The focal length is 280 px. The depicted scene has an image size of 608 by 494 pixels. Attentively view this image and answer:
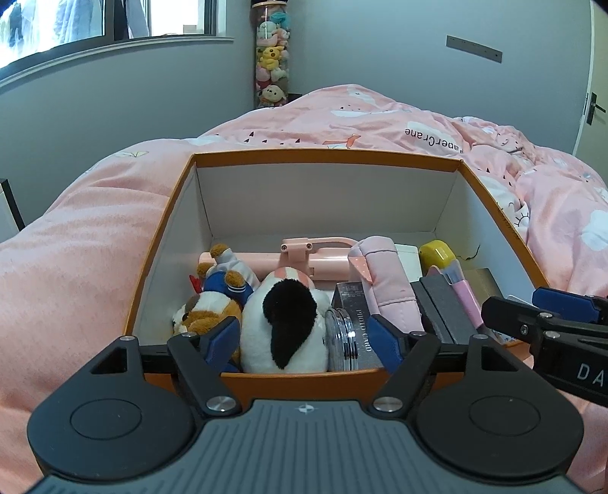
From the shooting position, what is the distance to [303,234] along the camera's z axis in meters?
0.351

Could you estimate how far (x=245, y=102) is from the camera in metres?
1.950

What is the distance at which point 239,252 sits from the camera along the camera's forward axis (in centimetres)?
32.1

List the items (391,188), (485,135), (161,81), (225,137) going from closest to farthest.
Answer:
(391,188) < (225,137) < (485,135) < (161,81)

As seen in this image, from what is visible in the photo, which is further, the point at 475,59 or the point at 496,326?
the point at 475,59

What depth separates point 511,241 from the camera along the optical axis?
20.6 cm

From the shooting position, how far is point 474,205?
262 millimetres

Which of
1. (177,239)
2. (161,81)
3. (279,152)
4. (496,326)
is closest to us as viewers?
(496,326)

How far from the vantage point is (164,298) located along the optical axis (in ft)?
0.617

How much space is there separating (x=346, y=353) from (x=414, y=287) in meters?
0.077

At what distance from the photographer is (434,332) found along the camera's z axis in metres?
0.177

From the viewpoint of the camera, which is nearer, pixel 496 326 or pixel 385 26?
pixel 496 326

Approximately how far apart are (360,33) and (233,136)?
70.64 inches

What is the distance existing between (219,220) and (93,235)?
0.158 m

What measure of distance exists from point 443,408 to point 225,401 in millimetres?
53

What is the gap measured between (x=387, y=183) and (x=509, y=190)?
1.012ft

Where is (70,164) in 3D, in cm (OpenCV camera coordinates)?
(-102.9, -39.6, 87.5)

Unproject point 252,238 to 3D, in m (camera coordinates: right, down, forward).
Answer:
(-0.064, -0.020, 0.336)

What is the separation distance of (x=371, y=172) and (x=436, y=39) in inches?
79.30

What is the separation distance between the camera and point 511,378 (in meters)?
0.058

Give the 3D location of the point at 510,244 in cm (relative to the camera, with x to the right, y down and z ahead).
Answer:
(18.5, -0.9, 20.9)

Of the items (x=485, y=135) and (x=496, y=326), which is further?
(x=485, y=135)

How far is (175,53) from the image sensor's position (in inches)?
46.50
